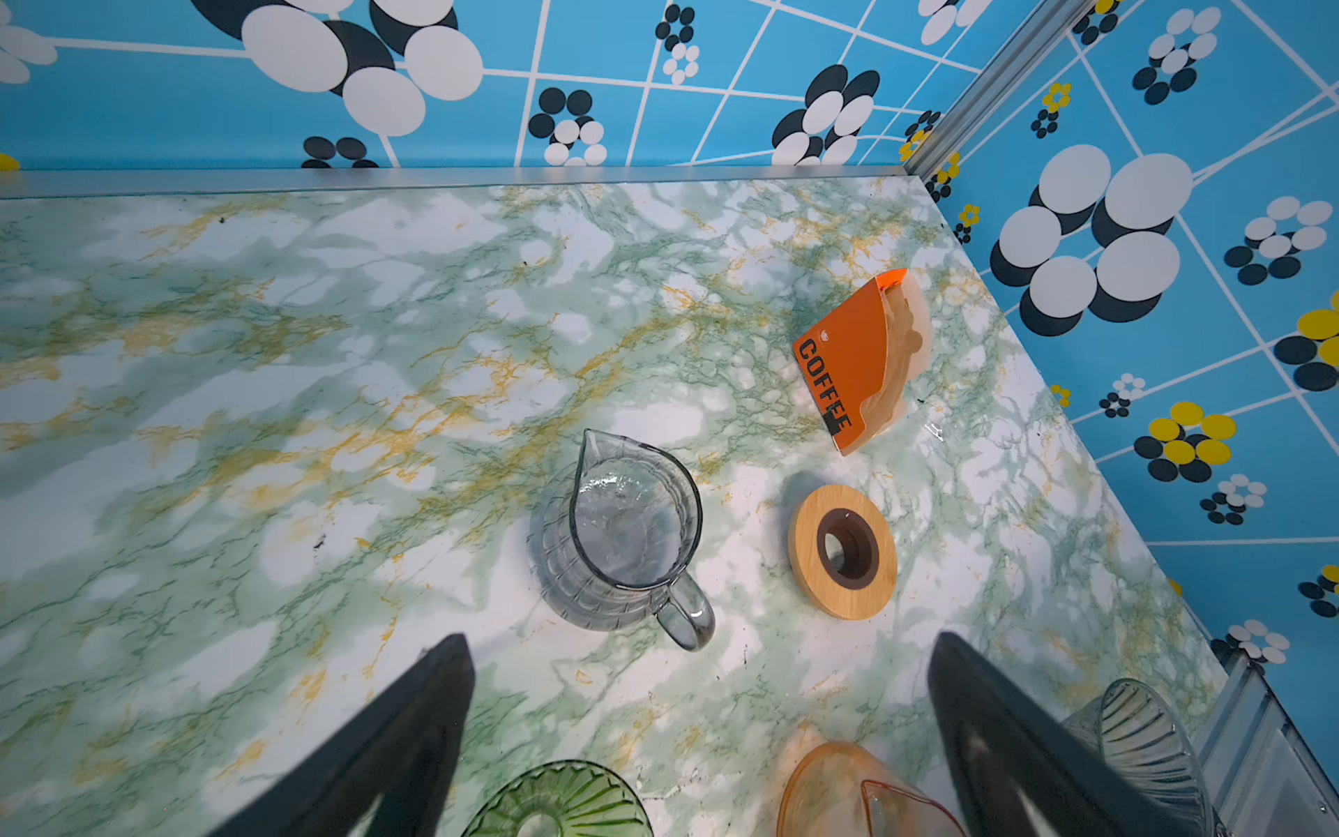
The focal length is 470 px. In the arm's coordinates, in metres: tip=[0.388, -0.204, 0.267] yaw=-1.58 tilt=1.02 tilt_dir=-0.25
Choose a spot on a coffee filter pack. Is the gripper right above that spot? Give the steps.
Coffee filter pack: at (862, 363)
Where the gripper would land: (548, 663)
Offset right in the picture ≈ 0.228 m
Offset up in the picture ≈ 0.216 m
Picture right, in the arm's axes = (cos(yaw), sin(yaw)) = (cos(-1.58), sin(-1.58)) = (-0.009, -1.000)
Picture up, in the arm's axes = (-sin(yaw), cos(yaw)) = (1.000, -0.009)
Move = offset right · picture right + offset up · picture up = 0.228 · (-0.009, -1.000) + 0.216 · (1.000, -0.009) = (0.214, -0.230) m
Goal = tip + move = (0.388, -0.204) + (0.214, -0.230) = (0.602, -0.434) m
Distance to move = √(0.214² + (-0.230)²) = 0.314 m
Lined up (within 0.02 m)? 0.314 ≥ 0.02, so no
